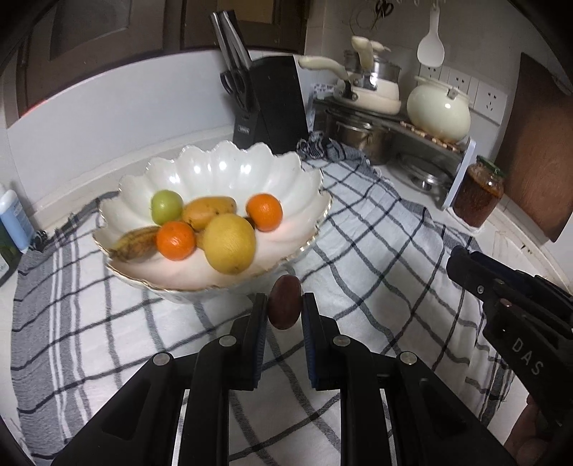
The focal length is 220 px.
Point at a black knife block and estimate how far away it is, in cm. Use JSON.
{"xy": [275, 122], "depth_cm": 39.3}
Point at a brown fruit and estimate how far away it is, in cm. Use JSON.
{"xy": [285, 298], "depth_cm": 11.6}
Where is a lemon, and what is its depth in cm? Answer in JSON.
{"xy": [229, 245], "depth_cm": 19.6}
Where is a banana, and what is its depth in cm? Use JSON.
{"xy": [136, 243], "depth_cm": 18.6}
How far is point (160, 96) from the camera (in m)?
0.31
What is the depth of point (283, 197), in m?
0.31
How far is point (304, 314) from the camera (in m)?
0.10
